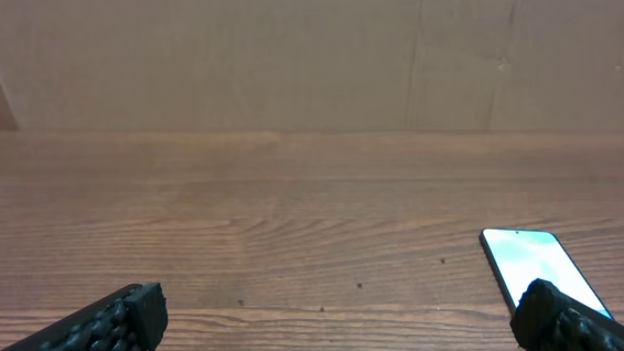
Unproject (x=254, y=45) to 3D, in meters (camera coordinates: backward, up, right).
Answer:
(-0.573, 0.205, -0.091)

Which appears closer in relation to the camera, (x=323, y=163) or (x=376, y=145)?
(x=323, y=163)

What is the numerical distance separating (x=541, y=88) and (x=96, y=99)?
75.7 cm

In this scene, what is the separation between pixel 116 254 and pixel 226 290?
0.428 ft

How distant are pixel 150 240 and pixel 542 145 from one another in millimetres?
599

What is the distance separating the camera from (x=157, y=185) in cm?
47.9

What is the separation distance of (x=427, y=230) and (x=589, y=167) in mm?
317

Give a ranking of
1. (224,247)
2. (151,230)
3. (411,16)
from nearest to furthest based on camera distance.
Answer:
(224,247) → (151,230) → (411,16)

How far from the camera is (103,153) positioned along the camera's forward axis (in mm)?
564

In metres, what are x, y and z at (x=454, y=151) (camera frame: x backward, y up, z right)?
(-0.555, 0.037, 0.225)

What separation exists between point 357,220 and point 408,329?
0.147 meters

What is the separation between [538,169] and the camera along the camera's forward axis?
0.506 metres

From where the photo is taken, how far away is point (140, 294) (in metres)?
0.084

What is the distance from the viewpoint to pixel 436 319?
0.287 m

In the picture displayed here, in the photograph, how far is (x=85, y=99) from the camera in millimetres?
625

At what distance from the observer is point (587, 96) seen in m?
0.587

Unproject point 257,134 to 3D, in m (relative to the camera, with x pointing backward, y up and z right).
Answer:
(-0.623, 0.071, -0.093)

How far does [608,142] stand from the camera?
584mm

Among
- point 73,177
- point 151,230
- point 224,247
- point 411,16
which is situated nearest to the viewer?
point 224,247

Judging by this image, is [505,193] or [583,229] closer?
[583,229]

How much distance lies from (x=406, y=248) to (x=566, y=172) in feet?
1.020

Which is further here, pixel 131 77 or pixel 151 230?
pixel 131 77

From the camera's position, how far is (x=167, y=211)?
428 mm
